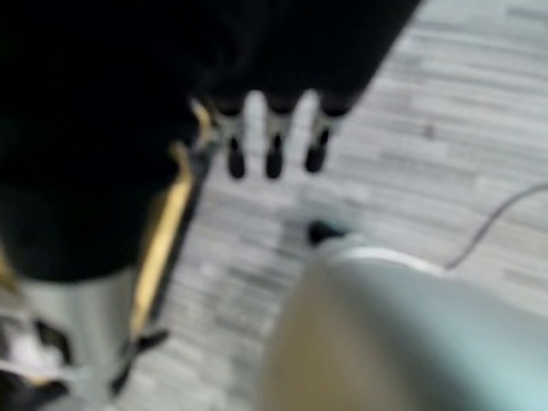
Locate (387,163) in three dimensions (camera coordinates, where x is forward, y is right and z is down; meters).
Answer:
(0.636, 0.296, -0.128)

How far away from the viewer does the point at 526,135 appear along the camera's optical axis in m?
0.585

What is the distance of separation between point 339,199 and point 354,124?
191 mm

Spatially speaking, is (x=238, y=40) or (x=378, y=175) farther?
(x=378, y=175)

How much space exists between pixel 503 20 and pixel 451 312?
835mm

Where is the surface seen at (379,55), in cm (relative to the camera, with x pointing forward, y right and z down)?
(8.6, 3.8, -5.2)

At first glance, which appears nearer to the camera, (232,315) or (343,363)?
(343,363)

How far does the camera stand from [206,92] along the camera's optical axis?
0.098 m

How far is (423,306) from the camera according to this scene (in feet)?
0.573

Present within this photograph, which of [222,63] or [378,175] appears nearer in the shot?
[222,63]

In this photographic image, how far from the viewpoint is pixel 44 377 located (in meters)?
0.305

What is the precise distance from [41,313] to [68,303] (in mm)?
21

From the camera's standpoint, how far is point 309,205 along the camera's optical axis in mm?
653

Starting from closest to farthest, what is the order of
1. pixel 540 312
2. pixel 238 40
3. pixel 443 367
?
1. pixel 238 40
2. pixel 443 367
3. pixel 540 312

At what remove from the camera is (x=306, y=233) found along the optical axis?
2.110 feet

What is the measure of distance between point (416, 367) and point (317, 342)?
72 mm

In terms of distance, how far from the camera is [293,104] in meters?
0.116

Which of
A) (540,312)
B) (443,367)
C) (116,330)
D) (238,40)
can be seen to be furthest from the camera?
(540,312)

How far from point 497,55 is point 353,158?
0.406m

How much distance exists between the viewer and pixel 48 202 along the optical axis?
0.097 metres

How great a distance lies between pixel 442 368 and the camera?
0.130m

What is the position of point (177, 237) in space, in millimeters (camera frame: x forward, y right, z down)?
(704, -217, 50)

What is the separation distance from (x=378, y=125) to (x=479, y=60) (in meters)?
0.272
